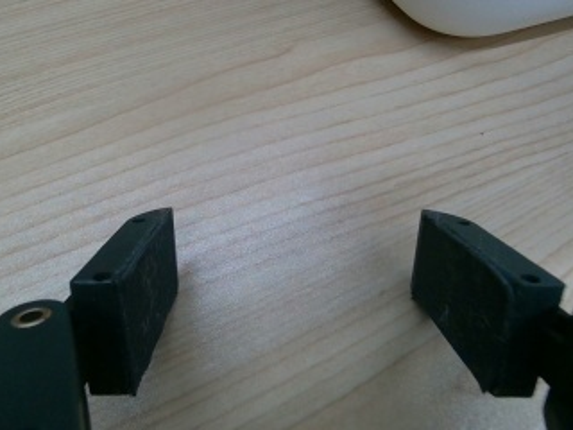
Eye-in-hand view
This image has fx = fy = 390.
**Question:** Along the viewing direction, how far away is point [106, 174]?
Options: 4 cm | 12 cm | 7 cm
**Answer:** 12 cm

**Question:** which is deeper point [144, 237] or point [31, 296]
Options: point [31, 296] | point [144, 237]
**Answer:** point [31, 296]

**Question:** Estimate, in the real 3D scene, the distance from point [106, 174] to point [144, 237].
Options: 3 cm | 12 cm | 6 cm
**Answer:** 6 cm

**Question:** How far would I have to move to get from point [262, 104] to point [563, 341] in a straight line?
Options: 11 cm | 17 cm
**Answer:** 11 cm

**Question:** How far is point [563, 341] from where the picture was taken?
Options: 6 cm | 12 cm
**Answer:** 6 cm

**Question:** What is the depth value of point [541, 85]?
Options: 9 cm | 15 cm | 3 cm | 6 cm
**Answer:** 15 cm

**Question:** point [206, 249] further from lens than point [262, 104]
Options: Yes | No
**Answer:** No

